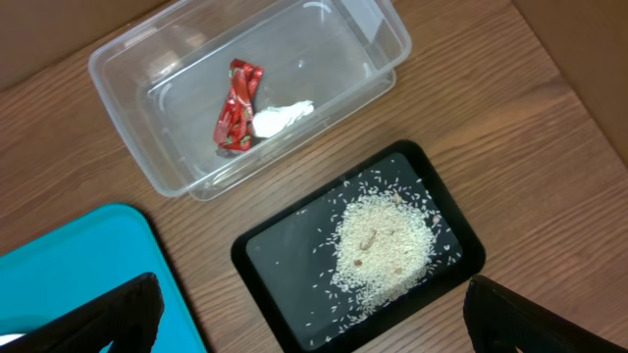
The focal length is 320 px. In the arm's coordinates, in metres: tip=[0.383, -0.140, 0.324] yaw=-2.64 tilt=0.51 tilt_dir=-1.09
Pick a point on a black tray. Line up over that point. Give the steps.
Black tray: pixel (282, 268)
Spot straight below the gripper: (309, 221)
Offset right in the image ≈ -0.036 m
Offset up in the image ≈ -0.061 m
Image right, in the arm's axes = (cos(yaw), sin(yaw)) = (cos(-2.64), sin(-2.64)) = (-0.877, -0.481)
Image up, in the arm's axes = (-sin(yaw), cos(yaw)) = (0.481, -0.877)
Move = offset right × image right + offset up × image up = -0.036 × (-0.877, -0.481) + (-0.061) × (0.481, -0.877) = (0.002, 0.071) m
Target = tip + move = (0.383, -0.140) + (0.002, 0.071) = (0.385, -0.069) m
Distance to move = √(0.002² + 0.071²) = 0.071 m
Lined up before the move (within 0.02 m)? 0.071 ≥ 0.02, so no
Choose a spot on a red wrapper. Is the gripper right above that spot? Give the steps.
Red wrapper: pixel (232, 131)
Spot straight below the gripper: (309, 221)
Offset right in the image ≈ -0.097 m
Offset up in the image ≈ 0.112 m
Image right, in the arm's axes = (cos(yaw), sin(yaw)) = (cos(-2.64), sin(-2.64)) = (-0.877, -0.481)
Image up, in the arm's axes = (-sin(yaw), cos(yaw)) = (0.481, -0.877)
Move = offset right × image right + offset up × image up = -0.097 × (-0.877, -0.481) + 0.112 × (0.481, -0.877) = (0.139, -0.052) m
Target = tip + move = (0.383, -0.140) + (0.139, -0.052) = (0.522, -0.192) m
Distance to move = √(0.139² + (-0.052)²) = 0.148 m
Lined up (within 0.02 m)? 0.148 ≥ 0.02, so no
